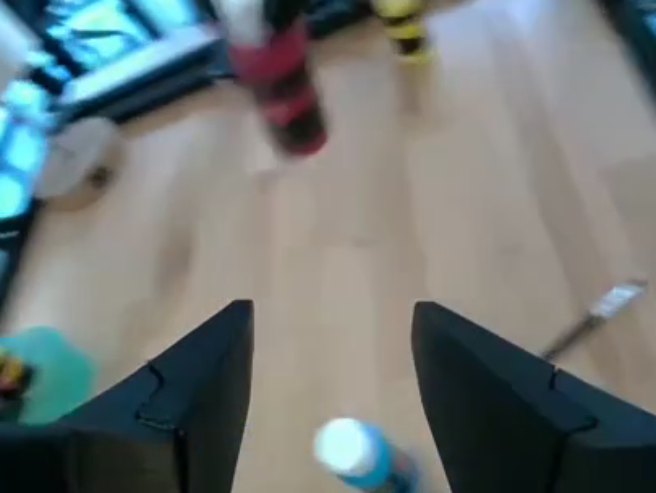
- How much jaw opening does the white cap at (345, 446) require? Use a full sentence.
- The estimated width of the white cap at (345, 446) is 3 cm.
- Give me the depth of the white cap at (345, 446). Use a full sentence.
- The camera sees the white cap at (345, 446) at a depth of 27 cm.
